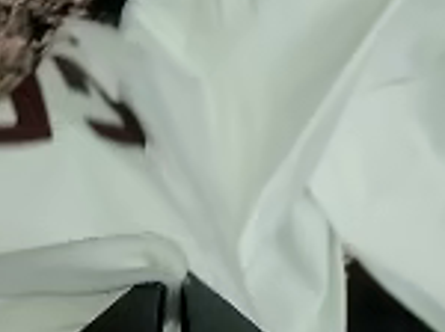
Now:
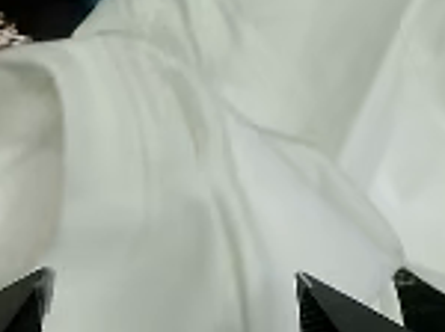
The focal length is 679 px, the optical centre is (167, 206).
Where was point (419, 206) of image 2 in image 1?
[381, 209]
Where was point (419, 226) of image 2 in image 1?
[377, 227]
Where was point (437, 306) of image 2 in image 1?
[381, 304]
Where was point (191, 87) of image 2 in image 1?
[203, 57]
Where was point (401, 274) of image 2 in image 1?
[355, 266]
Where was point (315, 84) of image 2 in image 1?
[308, 81]
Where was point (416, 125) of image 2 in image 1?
[391, 138]
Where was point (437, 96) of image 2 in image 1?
[413, 117]
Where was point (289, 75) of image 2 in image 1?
[288, 69]
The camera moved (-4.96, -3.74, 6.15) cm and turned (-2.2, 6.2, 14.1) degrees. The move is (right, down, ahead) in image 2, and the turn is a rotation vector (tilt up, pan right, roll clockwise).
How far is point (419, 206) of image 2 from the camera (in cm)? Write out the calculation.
In image 1: (381, 209)
Lens distortion: small
With the camera's turn undone = (381, 209) rotated by (2.2, -6.2, -14.1) degrees = (295, 141)
Parallax in x = 295 - 419 = -124 px
Pixels from centre = 295 - 167 = 128 px
Depth = (focal length * move right - pixels from centre * move ahead) / parallax = (679 * (-4.96) - 128 * 6.15) / (-124) = (-3367.84 - 787.2) / (-124) = -4155.04 / (-124) = 33.5 cm
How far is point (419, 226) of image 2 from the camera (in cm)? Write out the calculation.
In image 1: (377, 227)
Lens distortion: small
With the camera's turn undone = (377, 227) rotated by (2.2, -6.2, -14.1) degrees = (295, 159)
Parallax in x = 295 - 419 = -124 px
Pixels from centre = 295 - 167 = 128 px
Depth = (focal length * move right - pixels from centre * move ahead) / parallax = (679 * (-4.96) - 128 * 6.15) / (-124) = (-3367.84 - 787.2) / (-124) = -4155.04 / (-124) = 33.5 cm
